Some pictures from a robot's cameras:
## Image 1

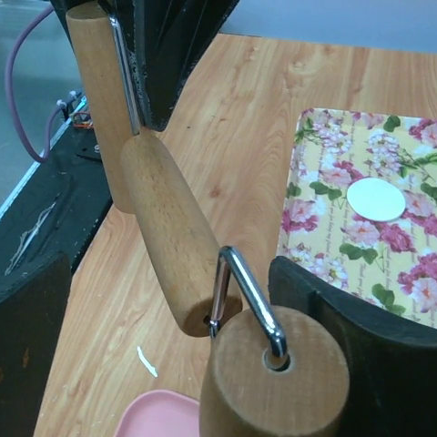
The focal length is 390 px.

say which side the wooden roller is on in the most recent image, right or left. Left
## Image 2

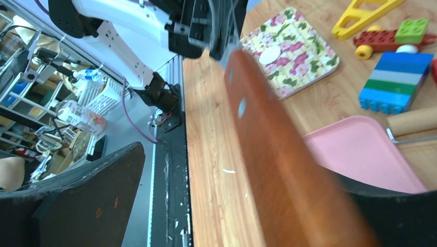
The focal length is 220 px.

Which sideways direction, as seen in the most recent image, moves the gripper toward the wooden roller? Right
